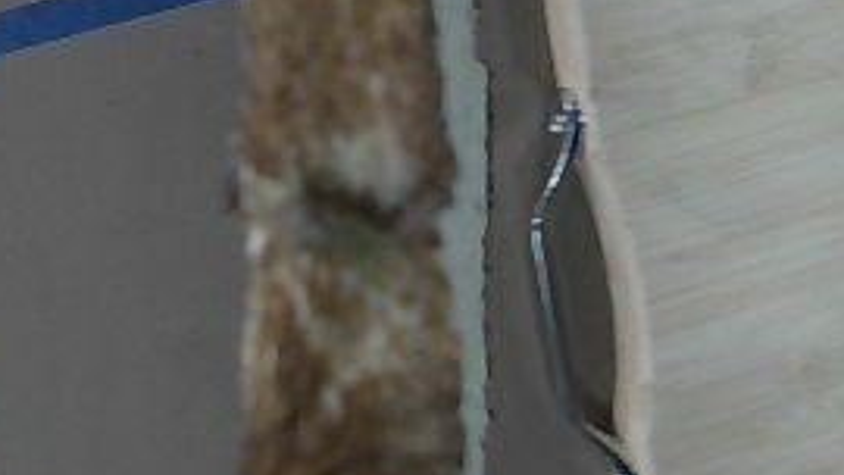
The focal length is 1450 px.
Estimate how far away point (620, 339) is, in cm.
38.3
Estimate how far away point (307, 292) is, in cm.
11.0
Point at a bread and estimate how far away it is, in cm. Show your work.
Location: (364, 123)
Endpoints: (251, 301), (476, 301)
Apparent span = 476 − 251 = 225 px
Real span ≈ 1.8 cm
Distance from the camera = focal length × real span ÷ apparent span = 1450 × 1.8 ÷ 225 = 11.6 cm
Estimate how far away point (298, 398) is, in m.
0.109
